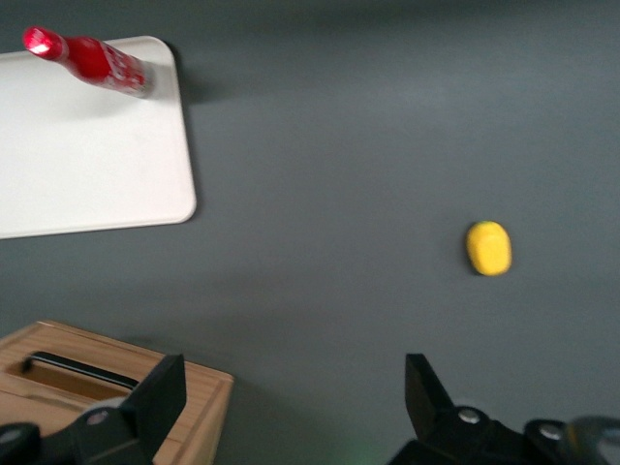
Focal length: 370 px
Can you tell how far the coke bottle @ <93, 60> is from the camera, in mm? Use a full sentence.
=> Along the camera's viewing axis, the coke bottle @ <93, 60> is 407 millimetres out.
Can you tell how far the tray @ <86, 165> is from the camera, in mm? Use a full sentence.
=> Along the camera's viewing axis, the tray @ <86, 165> is 564 millimetres out.
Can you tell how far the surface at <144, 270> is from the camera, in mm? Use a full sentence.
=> Along the camera's viewing axis, the surface at <144, 270> is 590 millimetres out.
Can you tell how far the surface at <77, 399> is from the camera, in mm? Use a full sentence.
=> Along the camera's viewing axis, the surface at <77, 399> is 453 millimetres out.
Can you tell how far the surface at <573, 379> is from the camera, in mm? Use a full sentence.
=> Along the camera's viewing axis, the surface at <573, 379> is 593 millimetres out.
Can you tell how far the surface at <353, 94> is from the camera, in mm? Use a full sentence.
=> Along the camera's viewing axis, the surface at <353, 94> is 529 millimetres out.
